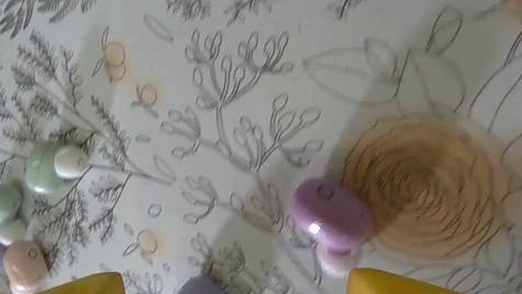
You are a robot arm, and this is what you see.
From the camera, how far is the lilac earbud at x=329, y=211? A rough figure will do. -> 11 centimeters.
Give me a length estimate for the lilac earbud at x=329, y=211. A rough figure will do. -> 3 centimeters.
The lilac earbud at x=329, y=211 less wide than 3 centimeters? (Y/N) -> Y.
